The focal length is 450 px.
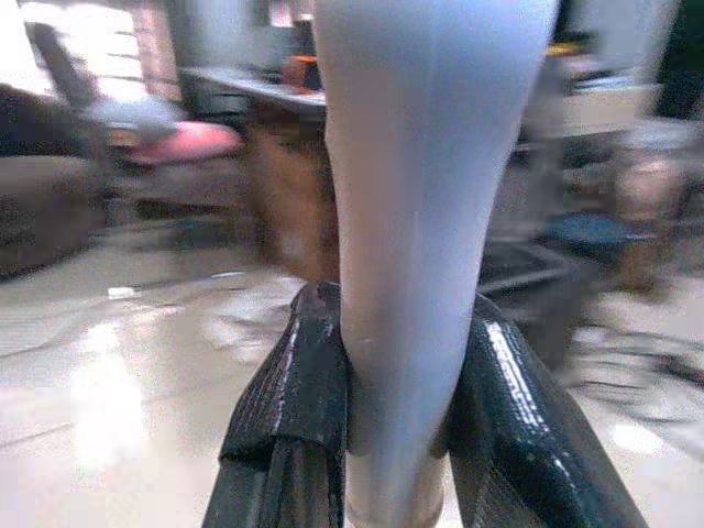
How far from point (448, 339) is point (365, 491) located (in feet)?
0.116

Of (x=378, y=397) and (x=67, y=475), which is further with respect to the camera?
(x=67, y=475)

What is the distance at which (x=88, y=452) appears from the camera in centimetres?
91.5

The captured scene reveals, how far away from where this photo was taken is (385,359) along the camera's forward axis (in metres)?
0.065

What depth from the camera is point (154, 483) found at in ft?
2.831

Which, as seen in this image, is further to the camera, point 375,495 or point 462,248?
point 375,495

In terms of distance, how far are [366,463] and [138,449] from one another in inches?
40.24

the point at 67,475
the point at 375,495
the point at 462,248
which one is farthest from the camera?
the point at 67,475

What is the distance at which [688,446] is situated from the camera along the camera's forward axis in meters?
0.936

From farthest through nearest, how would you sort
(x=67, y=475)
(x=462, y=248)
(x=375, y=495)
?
(x=67, y=475) > (x=375, y=495) > (x=462, y=248)

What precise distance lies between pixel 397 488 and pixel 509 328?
3.5 cm

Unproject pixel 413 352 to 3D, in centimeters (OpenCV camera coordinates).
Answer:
(0.8, 1.3, 6.4)

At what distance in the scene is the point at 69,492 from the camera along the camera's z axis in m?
0.845

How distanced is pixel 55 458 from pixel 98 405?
13.5 cm

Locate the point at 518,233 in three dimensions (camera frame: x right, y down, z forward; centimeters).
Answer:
(33.8, -6.2, 92.2)

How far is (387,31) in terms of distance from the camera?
0.063 m

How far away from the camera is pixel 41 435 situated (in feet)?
3.108

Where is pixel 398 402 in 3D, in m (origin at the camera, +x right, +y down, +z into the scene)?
(0.007, 0.021, 0.068)

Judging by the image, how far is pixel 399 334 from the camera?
63mm

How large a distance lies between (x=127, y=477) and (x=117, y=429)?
0.129 m

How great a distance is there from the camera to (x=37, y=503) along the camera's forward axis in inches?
32.60
